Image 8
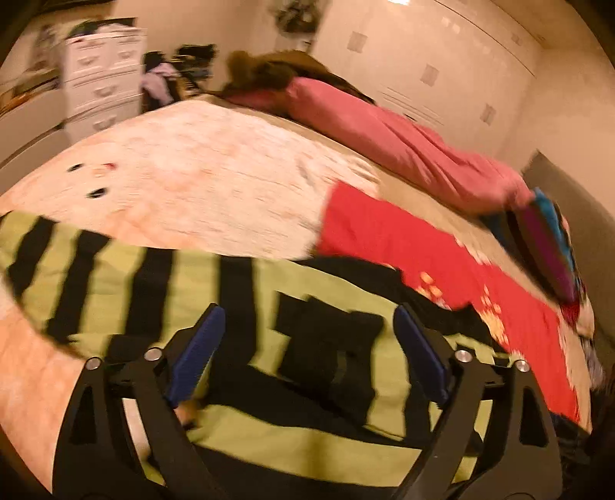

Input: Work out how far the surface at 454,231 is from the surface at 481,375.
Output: 0.596 m
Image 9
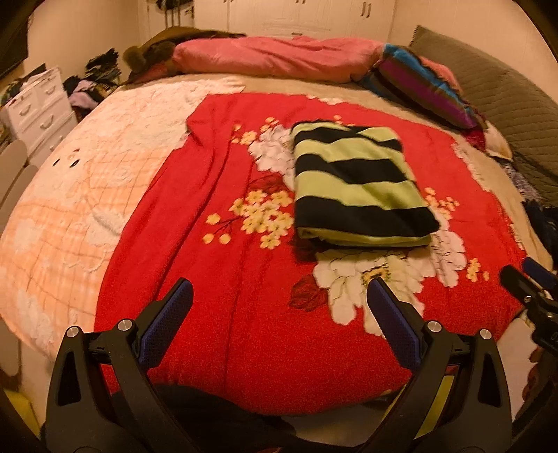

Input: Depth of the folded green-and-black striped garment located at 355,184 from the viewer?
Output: 0.281 m
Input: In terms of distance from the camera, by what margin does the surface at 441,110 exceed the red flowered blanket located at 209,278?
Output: 0.392 m
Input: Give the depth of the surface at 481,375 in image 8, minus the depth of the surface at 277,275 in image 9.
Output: -0.185 m
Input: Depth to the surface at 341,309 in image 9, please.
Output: 0.219 m
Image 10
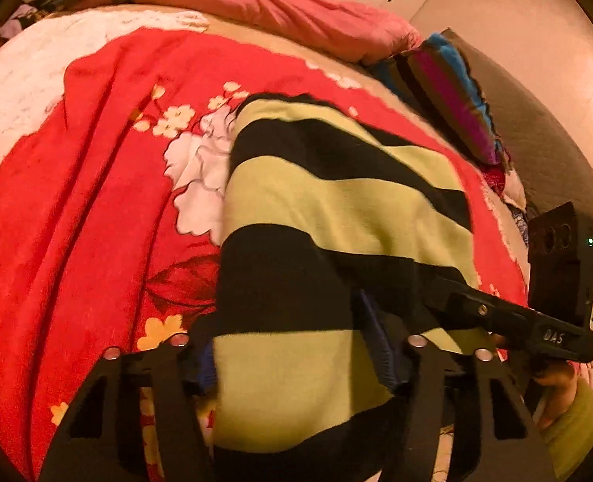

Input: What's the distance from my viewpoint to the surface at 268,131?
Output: 0.133 m
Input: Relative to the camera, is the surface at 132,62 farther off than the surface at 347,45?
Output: no
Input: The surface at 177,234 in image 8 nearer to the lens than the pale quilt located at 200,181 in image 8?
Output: yes
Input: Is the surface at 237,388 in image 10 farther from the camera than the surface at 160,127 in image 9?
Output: no
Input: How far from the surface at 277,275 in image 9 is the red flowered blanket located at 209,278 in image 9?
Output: 0.077 m
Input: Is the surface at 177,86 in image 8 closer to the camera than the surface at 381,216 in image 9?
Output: no
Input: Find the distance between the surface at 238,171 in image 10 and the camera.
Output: 0.121 m
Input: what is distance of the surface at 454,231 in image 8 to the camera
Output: 0.544 m
